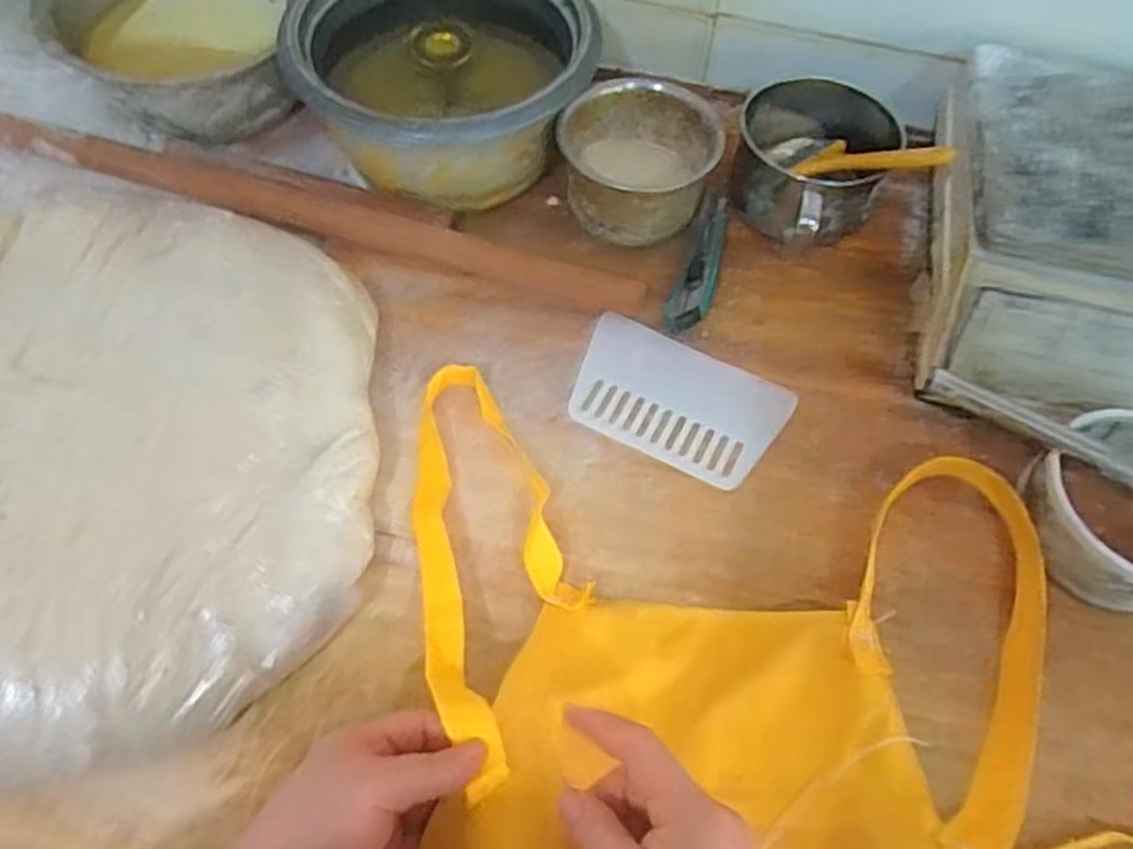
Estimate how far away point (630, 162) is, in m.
0.644
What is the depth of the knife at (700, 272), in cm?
67.2
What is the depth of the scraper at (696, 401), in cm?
62.3
